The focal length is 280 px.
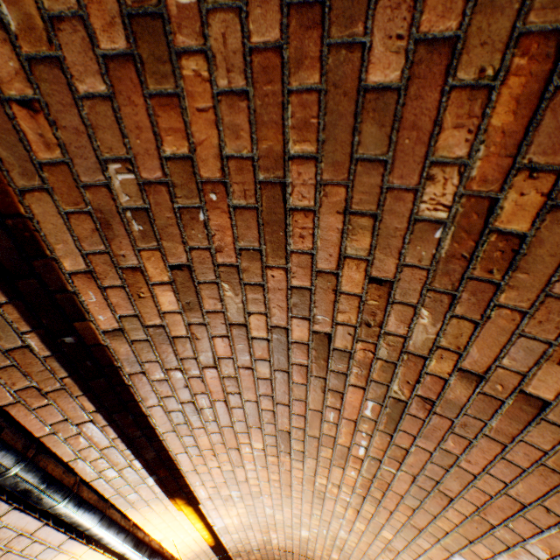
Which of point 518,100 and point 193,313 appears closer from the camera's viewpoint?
point 518,100

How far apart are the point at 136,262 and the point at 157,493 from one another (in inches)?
87.1

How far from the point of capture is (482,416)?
3.60 ft

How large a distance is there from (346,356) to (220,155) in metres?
0.94

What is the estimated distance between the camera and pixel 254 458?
211cm

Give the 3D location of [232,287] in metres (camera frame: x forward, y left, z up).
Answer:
(1.12, 0.19, -0.03)

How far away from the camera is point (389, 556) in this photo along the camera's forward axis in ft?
7.86

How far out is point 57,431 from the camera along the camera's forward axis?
4.97 feet

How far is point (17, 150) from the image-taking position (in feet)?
2.63

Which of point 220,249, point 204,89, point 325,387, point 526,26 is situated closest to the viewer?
point 526,26

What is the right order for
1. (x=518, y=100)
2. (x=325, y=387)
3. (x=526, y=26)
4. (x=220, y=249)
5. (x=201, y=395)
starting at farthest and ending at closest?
1. (x=201, y=395)
2. (x=325, y=387)
3. (x=220, y=249)
4. (x=518, y=100)
5. (x=526, y=26)

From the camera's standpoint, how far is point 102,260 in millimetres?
1036

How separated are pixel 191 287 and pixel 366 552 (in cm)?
322

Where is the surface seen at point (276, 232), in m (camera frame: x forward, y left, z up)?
(0.95, 0.01, 0.16)

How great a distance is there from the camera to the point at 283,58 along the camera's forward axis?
0.67 metres

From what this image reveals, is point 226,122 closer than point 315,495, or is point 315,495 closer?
point 226,122

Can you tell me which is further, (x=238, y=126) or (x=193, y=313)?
(x=193, y=313)

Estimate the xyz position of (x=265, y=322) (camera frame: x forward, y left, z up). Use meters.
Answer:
(1.22, 0.06, -0.18)

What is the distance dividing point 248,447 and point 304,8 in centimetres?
227

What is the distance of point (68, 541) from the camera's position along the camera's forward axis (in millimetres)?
1890

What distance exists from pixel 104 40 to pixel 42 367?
4.31ft

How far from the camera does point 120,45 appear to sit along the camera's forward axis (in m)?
0.68

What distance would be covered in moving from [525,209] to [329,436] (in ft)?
5.01
